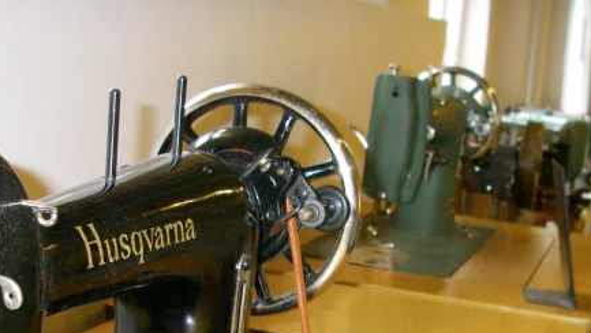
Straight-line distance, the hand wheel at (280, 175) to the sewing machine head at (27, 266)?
27.9 cm

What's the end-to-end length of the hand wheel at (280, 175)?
15.8 cm

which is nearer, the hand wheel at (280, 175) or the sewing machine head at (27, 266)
the sewing machine head

